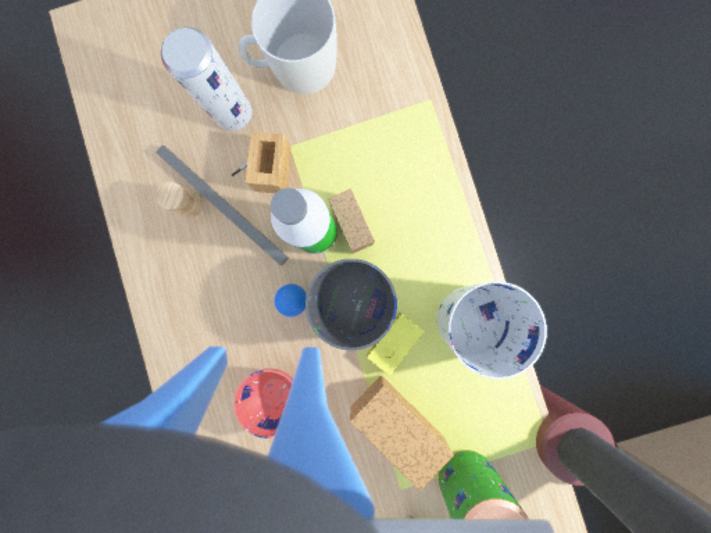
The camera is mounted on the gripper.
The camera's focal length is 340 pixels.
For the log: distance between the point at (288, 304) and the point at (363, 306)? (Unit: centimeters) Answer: 10 cm.
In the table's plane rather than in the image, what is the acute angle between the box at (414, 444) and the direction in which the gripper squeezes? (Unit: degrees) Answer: 44°.
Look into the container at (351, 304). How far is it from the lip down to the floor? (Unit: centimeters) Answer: 9 cm.
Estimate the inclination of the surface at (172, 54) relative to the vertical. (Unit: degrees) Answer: 90°.
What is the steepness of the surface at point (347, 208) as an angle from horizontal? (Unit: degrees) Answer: 0°.
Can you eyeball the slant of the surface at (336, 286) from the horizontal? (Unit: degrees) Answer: 0°.
